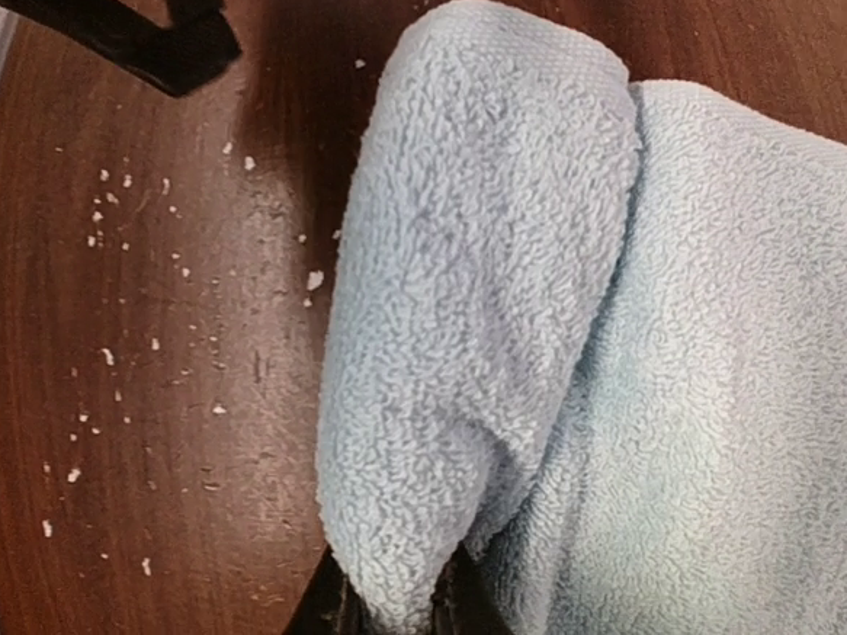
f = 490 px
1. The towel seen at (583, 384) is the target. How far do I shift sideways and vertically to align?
Right by 4 cm; up by 3 cm
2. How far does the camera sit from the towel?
9 cm
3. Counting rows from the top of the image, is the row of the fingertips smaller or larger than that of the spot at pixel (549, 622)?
Smaller
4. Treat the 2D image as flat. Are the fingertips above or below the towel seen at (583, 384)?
Below
